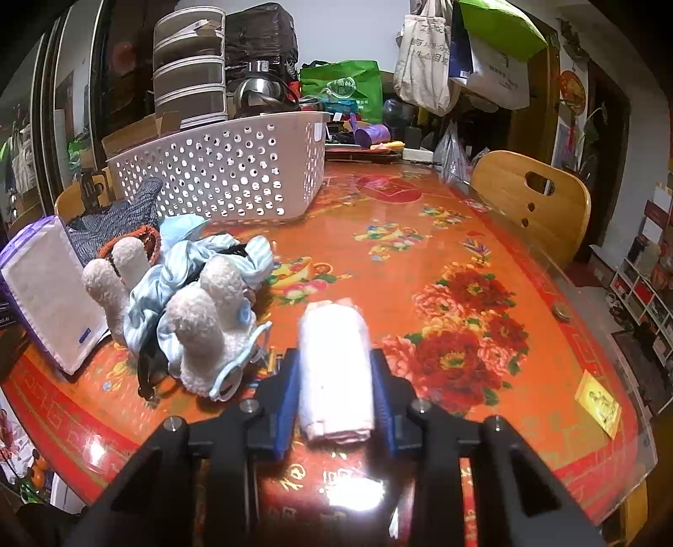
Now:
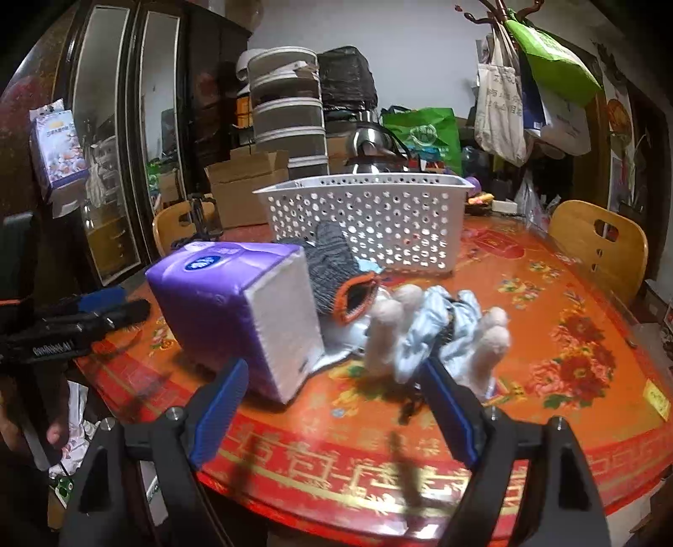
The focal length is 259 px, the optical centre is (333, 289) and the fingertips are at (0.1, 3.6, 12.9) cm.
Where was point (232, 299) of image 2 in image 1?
out of view
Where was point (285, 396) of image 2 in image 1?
[68, 366]
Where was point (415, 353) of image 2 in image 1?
[143, 322]
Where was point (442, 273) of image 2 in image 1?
[288, 220]
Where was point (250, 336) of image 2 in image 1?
[17, 309]
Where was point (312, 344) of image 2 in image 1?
[91, 313]
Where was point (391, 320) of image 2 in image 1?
[93, 284]
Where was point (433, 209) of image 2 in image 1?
[259, 145]
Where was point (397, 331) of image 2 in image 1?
[115, 296]
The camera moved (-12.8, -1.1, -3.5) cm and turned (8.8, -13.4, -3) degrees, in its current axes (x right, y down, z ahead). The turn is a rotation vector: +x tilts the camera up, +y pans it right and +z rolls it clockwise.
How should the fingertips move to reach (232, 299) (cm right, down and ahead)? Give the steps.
Same point in image 1: out of view, so can't triangulate
Depth by eye ~ 12.5 cm
Right of the camera ~ -5.2 cm
Down from the camera ~ 0.5 cm
From the fingertips = (right, down, depth) - fingertips = (-5.2, 0.5, 12.5) - (0.1, 3.6, 12.9) = (-5.3, -3.1, -0.4) cm
Between the fingers? no
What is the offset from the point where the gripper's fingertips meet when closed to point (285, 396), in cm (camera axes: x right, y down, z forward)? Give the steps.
Same point in image 1: (68, 366)
Lens distortion: too large to triangulate
Depth by eye ~ 16.7 cm
Right of the camera ~ -3.4 cm
Down from the camera ~ 7.4 cm
From the fingertips = (right, down, depth) - fingertips = (-3.4, 7.4, 16.7) - (0.1, 3.6, 12.9) = (-3.5, 3.8, 3.8) cm
Between the fingers? no
